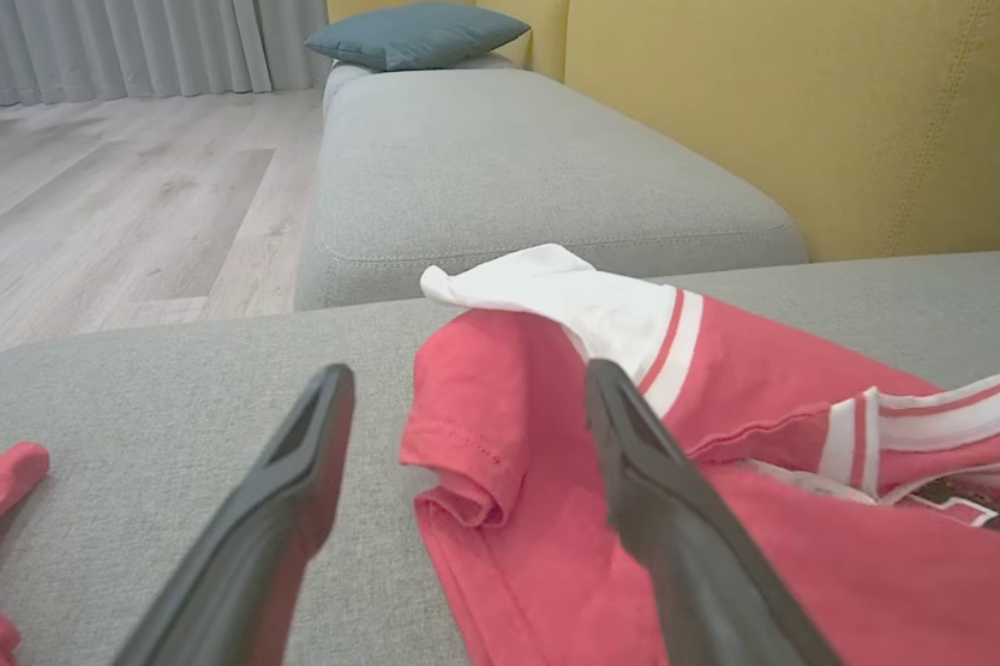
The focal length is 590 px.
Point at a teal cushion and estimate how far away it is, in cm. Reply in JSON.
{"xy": [415, 35], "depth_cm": 153.1}
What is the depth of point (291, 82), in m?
3.446
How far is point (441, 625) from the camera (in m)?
0.198
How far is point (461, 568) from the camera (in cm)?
21.0
